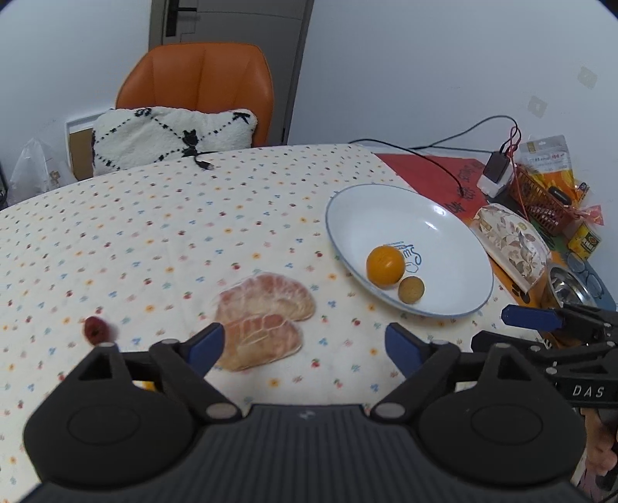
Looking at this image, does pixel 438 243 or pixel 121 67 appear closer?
pixel 438 243

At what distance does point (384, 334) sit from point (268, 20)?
1697mm

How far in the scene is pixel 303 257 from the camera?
302mm

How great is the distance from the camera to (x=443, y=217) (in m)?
0.356

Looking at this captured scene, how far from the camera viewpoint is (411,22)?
2.523ft

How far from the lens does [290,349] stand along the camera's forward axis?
0.218 metres

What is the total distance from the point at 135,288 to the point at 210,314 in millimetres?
81

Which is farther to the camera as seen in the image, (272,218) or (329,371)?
(272,218)

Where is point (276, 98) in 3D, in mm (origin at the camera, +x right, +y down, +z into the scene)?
(-186, -993, 1592)

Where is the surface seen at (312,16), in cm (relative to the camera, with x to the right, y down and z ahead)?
(3.6, -140.8, 123.4)

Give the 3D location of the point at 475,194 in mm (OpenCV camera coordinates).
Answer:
(366, -137, 534)

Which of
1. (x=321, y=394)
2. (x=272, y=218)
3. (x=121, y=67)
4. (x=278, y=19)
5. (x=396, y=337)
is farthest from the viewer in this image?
(x=278, y=19)

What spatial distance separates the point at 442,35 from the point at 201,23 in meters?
1.156

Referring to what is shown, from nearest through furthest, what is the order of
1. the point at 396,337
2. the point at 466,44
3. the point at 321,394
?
the point at 396,337, the point at 321,394, the point at 466,44

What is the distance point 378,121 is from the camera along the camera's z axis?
110.7cm

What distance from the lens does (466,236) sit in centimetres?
33.4

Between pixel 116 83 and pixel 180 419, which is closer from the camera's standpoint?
pixel 180 419

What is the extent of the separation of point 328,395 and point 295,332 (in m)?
0.056

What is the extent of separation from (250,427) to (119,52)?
166.5 centimetres

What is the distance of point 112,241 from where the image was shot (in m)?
0.268

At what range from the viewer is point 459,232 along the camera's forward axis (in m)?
0.341

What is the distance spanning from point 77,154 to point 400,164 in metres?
1.539

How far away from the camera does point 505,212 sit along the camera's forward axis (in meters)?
0.355
